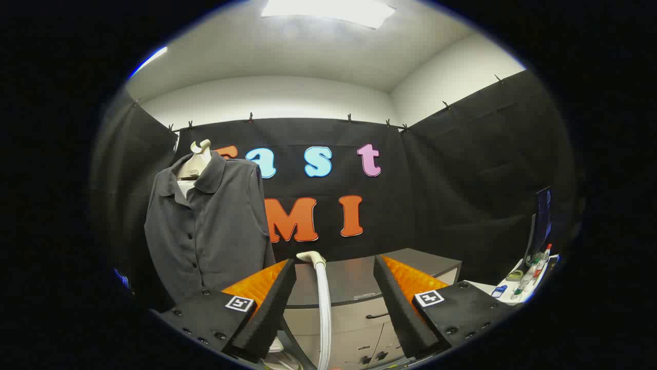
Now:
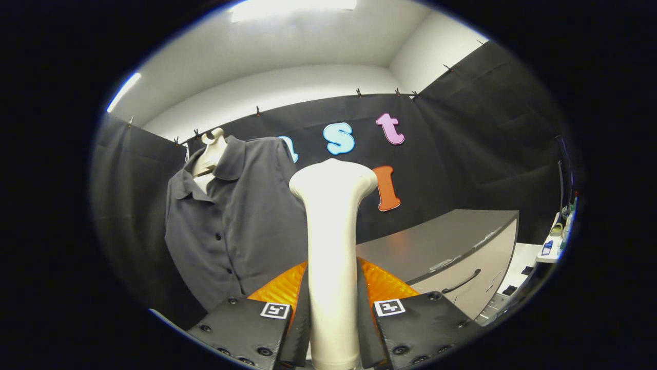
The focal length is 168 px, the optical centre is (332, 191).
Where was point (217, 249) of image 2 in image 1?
[187, 246]
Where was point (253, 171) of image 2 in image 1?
[227, 189]
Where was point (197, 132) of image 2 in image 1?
[191, 124]
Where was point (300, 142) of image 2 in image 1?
[281, 157]
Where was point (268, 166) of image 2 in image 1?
[240, 188]
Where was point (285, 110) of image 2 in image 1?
[275, 123]
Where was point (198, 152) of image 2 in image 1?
[185, 158]
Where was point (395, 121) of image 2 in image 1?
[376, 153]
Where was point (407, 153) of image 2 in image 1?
[379, 186]
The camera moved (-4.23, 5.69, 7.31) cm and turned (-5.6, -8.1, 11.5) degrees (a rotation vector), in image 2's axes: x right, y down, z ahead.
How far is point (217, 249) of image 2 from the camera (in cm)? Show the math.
In image 1: (187, 246)
Lens distortion: too large to triangulate
Depth by eye ≈ 29.9 cm
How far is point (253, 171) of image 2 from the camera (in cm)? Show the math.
In image 1: (227, 189)
Lens distortion: too large to triangulate
Depth by eye ≈ 34.9 cm
